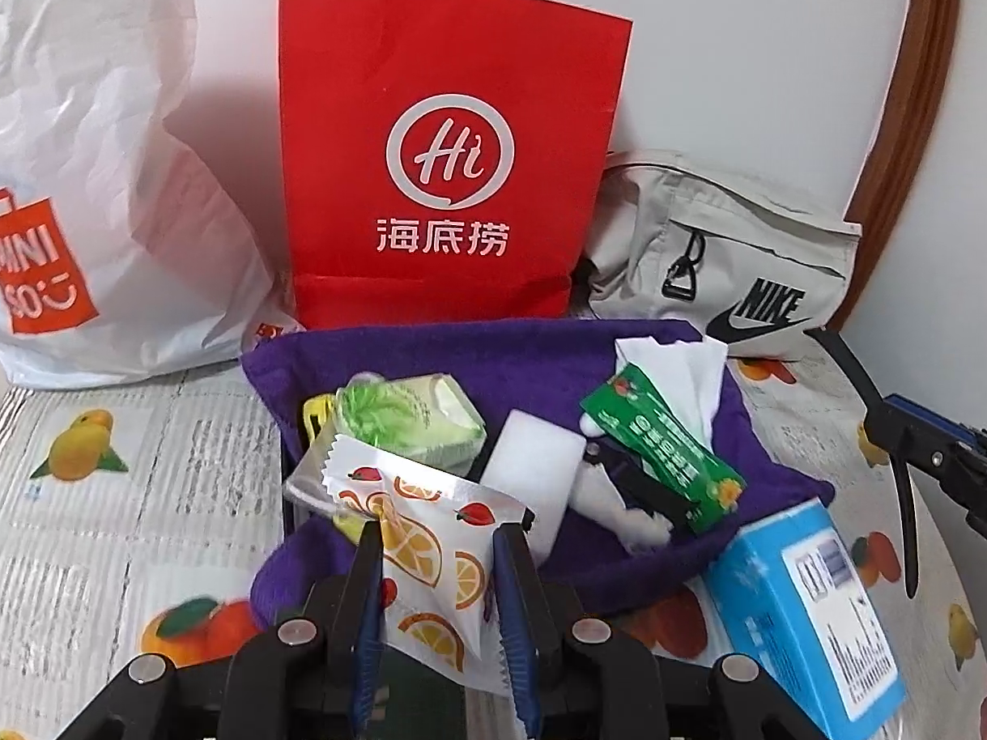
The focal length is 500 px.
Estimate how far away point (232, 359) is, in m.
0.355
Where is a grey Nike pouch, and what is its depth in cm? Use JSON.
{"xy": [725, 254], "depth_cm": 37.0}
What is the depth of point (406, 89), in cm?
26.6
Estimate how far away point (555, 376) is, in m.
0.385
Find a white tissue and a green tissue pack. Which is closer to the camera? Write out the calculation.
White tissue: pixel (677, 367), depth ~ 33.6 cm
Green tissue pack: pixel (410, 416), depth ~ 26.6 cm
Compare the depths: 26.6 < 33.6
Closer: green tissue pack
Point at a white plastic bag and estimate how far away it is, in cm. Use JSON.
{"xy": [70, 173], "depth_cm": 19.0}
